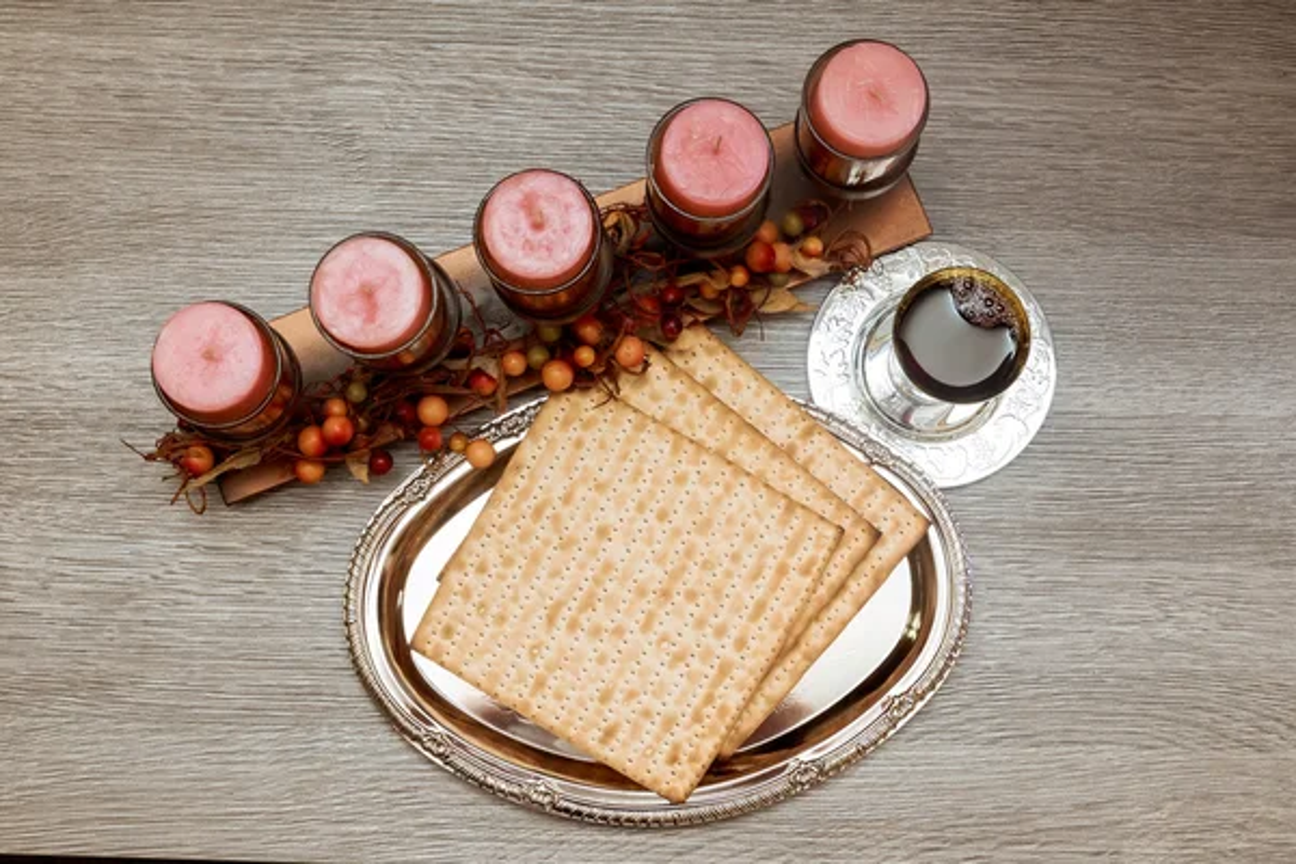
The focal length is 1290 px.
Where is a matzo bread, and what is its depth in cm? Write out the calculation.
Pixel: (625, 588)
Edges: (443, 571), (798, 610)
Span in the image = sqrt((798 - 443)^2 + (610 - 571)^2) = 357 px
Real span ≈ 18.4 cm
Distance from the camera = focal length * real span / span in the image = 1290 * 18.4 / 357 = 66.5 cm
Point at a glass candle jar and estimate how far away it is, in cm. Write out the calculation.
Pixel: (860, 117)
Edges: (843, 197), (880, 42)
Span in the image = sqrt((880 - 843)^2 + (197 - 42)^2) = 159 px
Real span ≈ 7.7 cm
Distance from the camera = focal length * real span / span in the image = 1290 * 7.7 / 159 = 62.5 cm
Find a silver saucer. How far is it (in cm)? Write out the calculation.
Pixel: (979, 424)
Edges: (830, 294), (1027, 443)
Span in the image = sqrt((1027 - 830)^2 + (443 - 294)^2) = 247 px
Real span ≈ 13.2 cm
Distance from the camera = focal length * real span / span in the image = 1290 * 13.2 / 247 = 68.9 cm
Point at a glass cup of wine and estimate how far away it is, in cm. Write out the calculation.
Pixel: (947, 353)
Edges: (886, 417), (1007, 286)
Span in the image = sqrt((1007 - 886)^2 + (417 - 286)^2) = 178 px
Real span ≈ 9.1 cm
Distance from the camera = focal length * real span / span in the image = 1290 * 9.1 / 178 = 65.9 cm
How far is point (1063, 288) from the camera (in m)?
0.71
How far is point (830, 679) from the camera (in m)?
0.69
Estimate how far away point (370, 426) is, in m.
0.66
